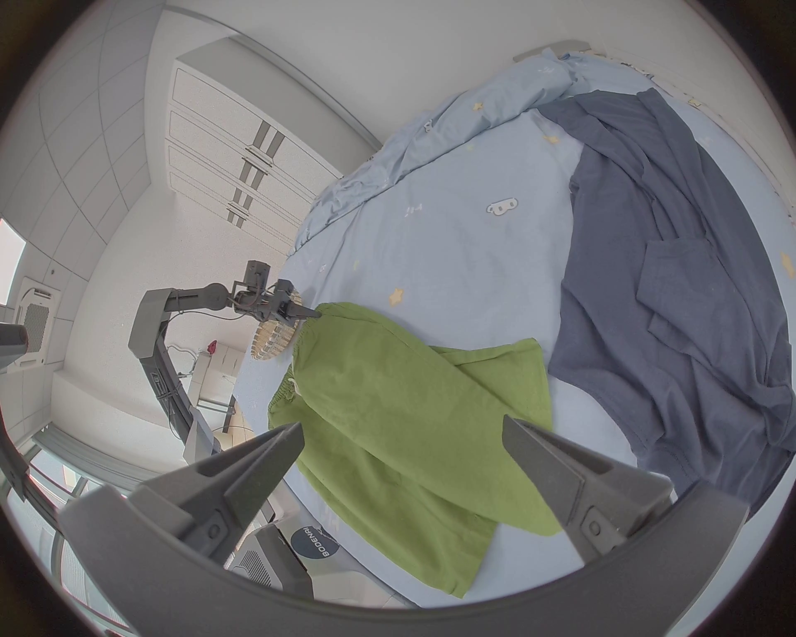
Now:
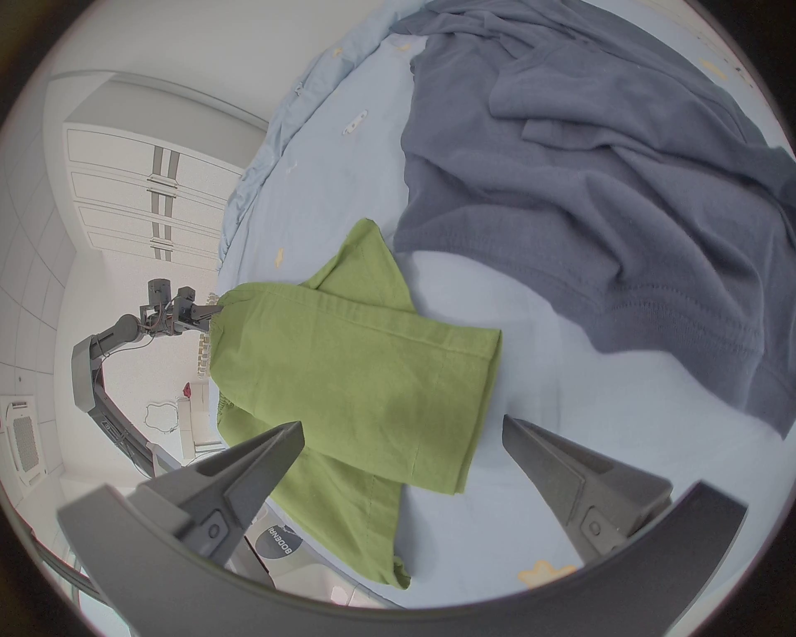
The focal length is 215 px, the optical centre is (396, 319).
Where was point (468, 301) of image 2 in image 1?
[583, 423]
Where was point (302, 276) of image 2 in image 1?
[433, 335]
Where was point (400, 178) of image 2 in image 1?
[555, 305]
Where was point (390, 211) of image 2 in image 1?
[543, 332]
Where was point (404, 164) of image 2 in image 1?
[559, 295]
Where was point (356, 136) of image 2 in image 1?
[506, 226]
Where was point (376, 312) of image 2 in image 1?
[523, 410]
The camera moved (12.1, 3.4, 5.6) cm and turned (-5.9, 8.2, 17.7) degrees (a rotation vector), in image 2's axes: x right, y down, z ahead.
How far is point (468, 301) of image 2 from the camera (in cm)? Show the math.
In image 1: (583, 423)
Lens distortion: too large to triangulate
Depth by eye ≈ 11.2 cm
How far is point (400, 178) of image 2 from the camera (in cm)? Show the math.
In image 1: (555, 305)
Lens distortion: too large to triangulate
Depth by eye ≈ 15.6 cm
